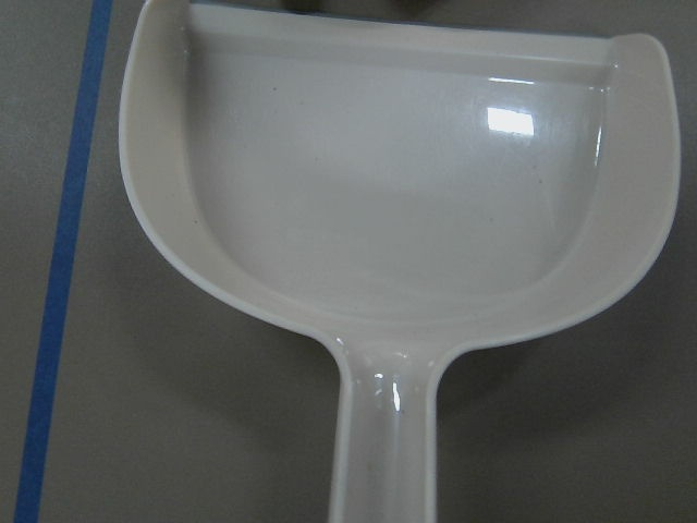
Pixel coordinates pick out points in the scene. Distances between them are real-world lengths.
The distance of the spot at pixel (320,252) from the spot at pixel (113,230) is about 96 mm.
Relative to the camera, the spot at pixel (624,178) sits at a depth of 226 mm.
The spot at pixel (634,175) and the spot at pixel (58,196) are 261 mm apart.
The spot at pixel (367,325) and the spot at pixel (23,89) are 203 mm apart.
